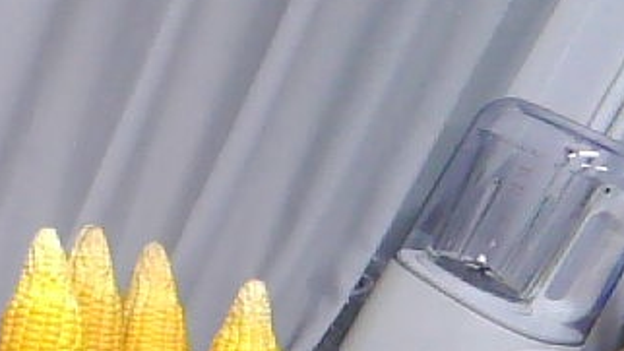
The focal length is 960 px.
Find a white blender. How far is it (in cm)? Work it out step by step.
Position in the image: (462, 344)
Opposite edges: (410, 232), (586, 333)
Apparent size = √((586 - 410)² + (333 - 232)²) = 203 px
Physical size ≈ 21.6 cm
Depth = focal length · physical size / apparent size = 960 · 21.6 / 203 = 102.1 cm
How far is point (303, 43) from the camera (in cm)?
86.1
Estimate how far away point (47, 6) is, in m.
0.715
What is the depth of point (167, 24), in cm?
76.9
